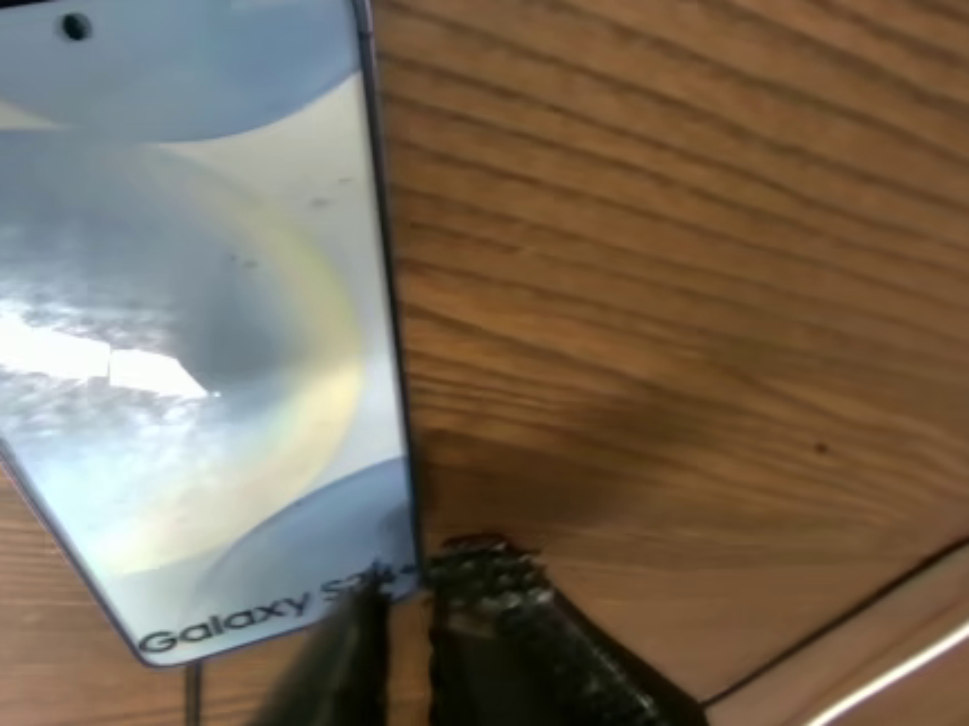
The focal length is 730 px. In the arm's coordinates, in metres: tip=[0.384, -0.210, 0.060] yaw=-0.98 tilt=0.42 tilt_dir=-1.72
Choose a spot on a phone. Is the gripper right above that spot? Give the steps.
Phone: pixel (88, 142)
Spot straight below the gripper: (313, 353)
Offset right in the picture ≈ -0.027 m
Offset up in the picture ≈ 0.044 m
Picture right, in the arm's axes = (cos(yaw), sin(yaw)) = (cos(-0.98), sin(-0.98)) = (0.557, -0.830)
Picture up, in the arm's axes = (-sin(yaw), cos(yaw)) = (0.830, 0.557)
Move = offset right × picture right + offset up × picture up = -0.027 × (0.557, -0.830) + 0.044 × (0.830, 0.557) = (0.021, 0.047) m
Target = tip + move = (0.384, -0.210) + (0.021, 0.047) = (0.405, -0.163) m
Distance to move = √(0.021² + 0.047²) = 0.051 m
Lined up (within 0.02 m)? 0.051 ≥ 0.02, so no
